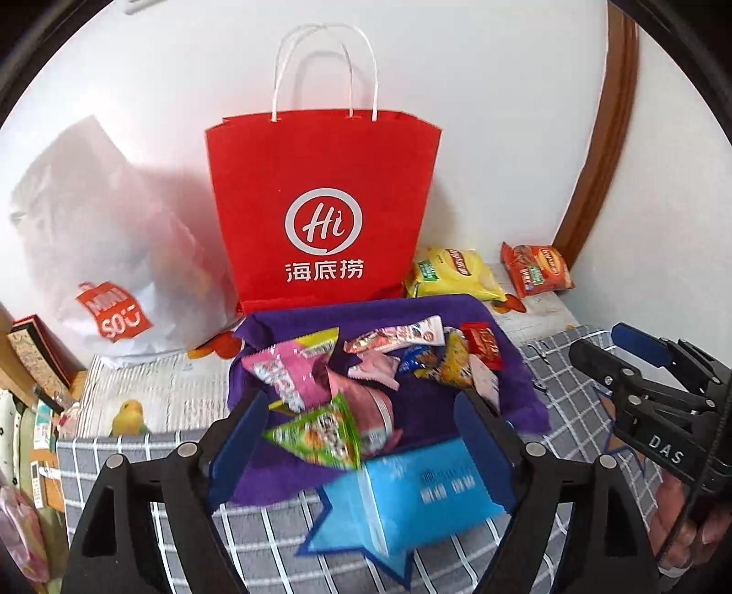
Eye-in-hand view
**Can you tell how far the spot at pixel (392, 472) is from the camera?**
8 inches

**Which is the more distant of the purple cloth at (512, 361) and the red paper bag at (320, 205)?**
the purple cloth

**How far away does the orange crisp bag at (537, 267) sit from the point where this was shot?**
19 inches

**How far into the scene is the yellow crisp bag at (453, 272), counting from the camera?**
17 inches

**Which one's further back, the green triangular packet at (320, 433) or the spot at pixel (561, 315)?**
the spot at pixel (561, 315)

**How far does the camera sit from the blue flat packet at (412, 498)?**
7 inches

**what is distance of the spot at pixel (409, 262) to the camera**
14 inches

